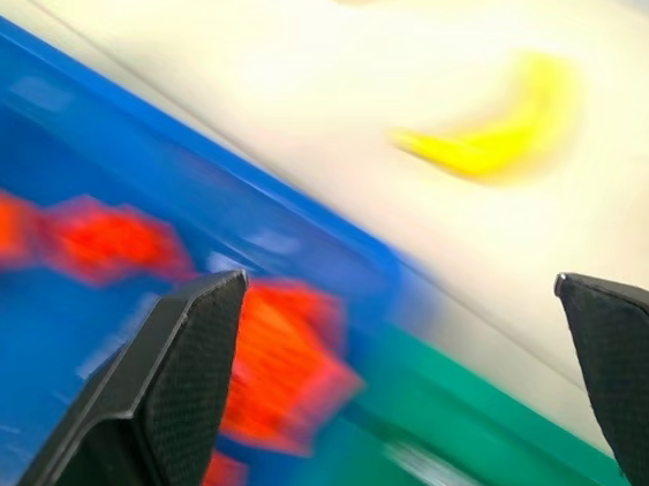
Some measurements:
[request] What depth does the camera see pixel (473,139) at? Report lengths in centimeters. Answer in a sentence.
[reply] The distance from the camera to pixel (473,139) is 30.9cm.
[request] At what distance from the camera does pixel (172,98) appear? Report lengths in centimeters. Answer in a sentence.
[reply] Along the camera's viewing axis, pixel (172,98) is 30.9cm out.
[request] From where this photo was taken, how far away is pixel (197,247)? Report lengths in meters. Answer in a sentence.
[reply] From where the picture was taken, pixel (197,247) is about 0.238m away.
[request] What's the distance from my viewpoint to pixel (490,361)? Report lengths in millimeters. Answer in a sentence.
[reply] Pixel (490,361) appears at a camera distance of 217mm.
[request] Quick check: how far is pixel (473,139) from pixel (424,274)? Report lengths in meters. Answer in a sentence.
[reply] The actual distance between pixel (473,139) and pixel (424,274) is close to 0.116m.
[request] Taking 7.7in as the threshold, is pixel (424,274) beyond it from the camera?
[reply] yes
